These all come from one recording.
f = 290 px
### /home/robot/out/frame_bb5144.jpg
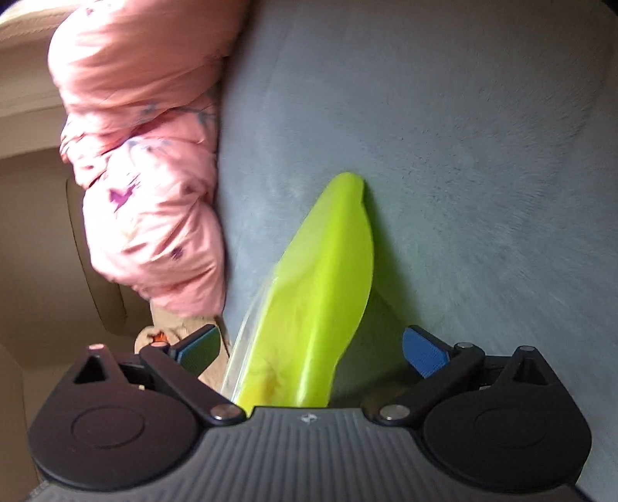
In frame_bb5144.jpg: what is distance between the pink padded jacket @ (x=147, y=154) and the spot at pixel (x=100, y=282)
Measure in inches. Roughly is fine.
That's roughly 80 inches.
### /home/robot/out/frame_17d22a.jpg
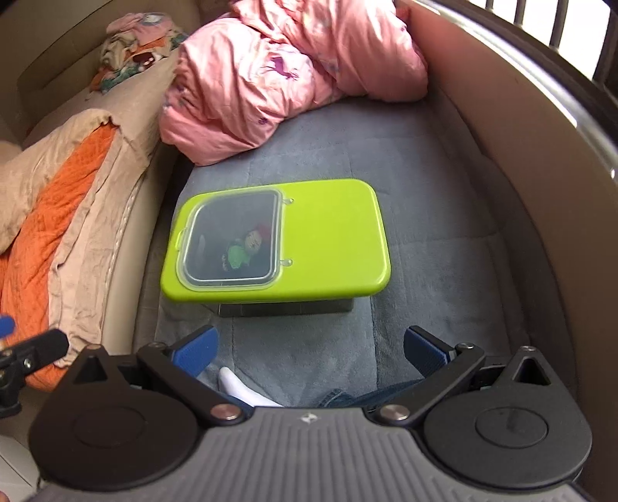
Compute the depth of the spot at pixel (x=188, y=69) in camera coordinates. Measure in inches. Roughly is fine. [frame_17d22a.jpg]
About 24 inches from the camera.
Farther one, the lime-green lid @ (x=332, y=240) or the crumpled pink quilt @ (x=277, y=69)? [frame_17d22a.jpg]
The crumpled pink quilt is deeper.
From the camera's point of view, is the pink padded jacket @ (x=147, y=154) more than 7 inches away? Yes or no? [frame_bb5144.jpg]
Yes.
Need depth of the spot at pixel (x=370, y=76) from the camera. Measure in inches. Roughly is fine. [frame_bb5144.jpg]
The camera is 7 inches from the spot at pixel (x=370, y=76).
